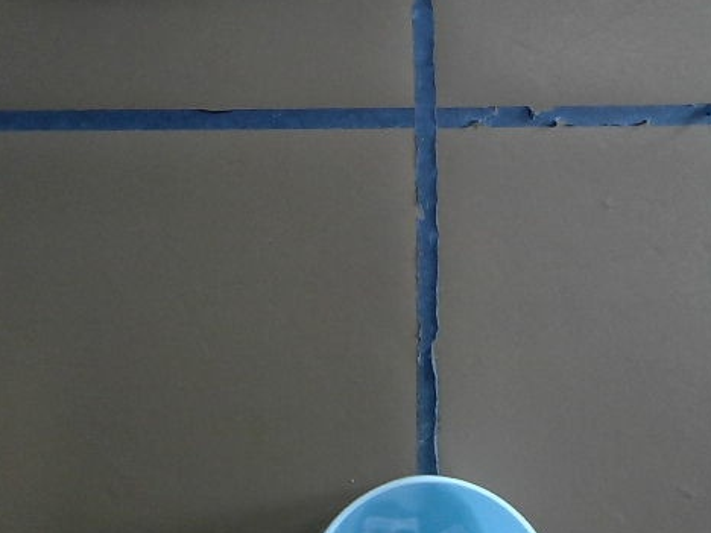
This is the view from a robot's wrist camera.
| the point at (684,97) distance from lens | 31.3 cm. |
| Distance (the point at (128,479), the point at (198,204)) | 12.2 cm. |
| the point at (312,415) → the point at (684,97) length | 21.8 cm. |
| Distance (the point at (550,12), the point at (379,219)) | 12.6 cm. |
| measured depth of the point at (198,204) | 31.8 cm. |
| depth to the point at (550,12) | 32.4 cm. |
| depth of the point at (379,219) | 31.2 cm. |
